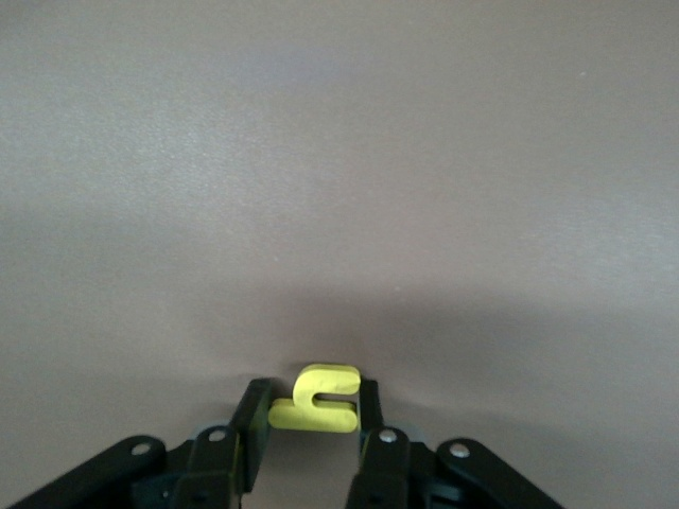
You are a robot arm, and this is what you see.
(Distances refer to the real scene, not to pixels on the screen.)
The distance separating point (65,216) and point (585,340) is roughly 8 inches.
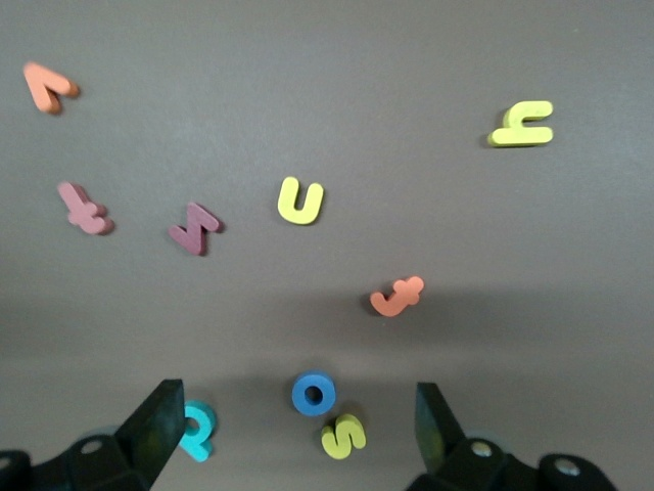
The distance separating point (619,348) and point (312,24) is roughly 10 inches.
